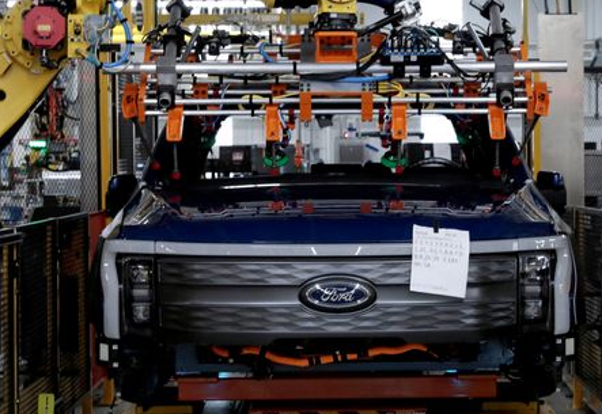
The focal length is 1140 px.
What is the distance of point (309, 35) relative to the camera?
6320 mm

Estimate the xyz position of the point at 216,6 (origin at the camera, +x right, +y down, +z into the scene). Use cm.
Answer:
(-115, -274, 1548)

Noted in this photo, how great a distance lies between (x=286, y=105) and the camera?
6159 mm

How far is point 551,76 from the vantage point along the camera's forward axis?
8767 millimetres

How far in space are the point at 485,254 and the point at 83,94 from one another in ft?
14.9

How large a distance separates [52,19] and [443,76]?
2157 mm

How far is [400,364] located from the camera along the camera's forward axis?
5545 millimetres

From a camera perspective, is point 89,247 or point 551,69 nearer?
point 551,69

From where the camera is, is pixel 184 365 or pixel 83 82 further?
pixel 83 82

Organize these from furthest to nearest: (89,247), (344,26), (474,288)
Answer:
1. (89,247)
2. (344,26)
3. (474,288)

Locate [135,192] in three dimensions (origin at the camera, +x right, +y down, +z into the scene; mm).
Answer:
(-917, -83, 6288)

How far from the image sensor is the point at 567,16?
8.54 m

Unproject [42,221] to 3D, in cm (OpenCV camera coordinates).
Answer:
(-147, 8, 645)

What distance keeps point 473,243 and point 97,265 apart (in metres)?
1.76

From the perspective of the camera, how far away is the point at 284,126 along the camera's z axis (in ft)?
21.4

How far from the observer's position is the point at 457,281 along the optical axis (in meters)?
5.05

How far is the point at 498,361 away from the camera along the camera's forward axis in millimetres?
5622

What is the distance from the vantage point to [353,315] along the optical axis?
5.06 m

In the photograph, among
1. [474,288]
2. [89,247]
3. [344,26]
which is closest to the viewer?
[474,288]

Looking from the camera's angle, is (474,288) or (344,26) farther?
(344,26)

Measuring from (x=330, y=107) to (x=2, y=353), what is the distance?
216cm

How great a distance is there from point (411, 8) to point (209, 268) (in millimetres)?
2411

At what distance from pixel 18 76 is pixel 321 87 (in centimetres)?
186
